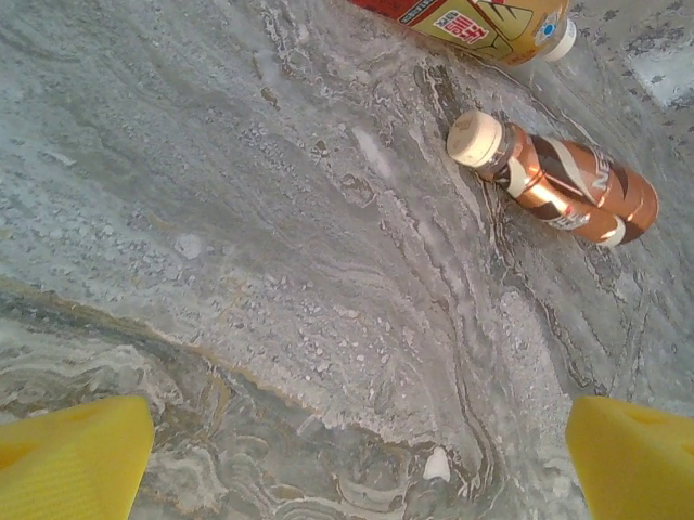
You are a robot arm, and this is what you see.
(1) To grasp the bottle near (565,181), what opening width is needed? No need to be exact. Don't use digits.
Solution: Five centimetres
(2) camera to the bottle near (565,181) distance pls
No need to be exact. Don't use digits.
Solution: Twenty-seven centimetres
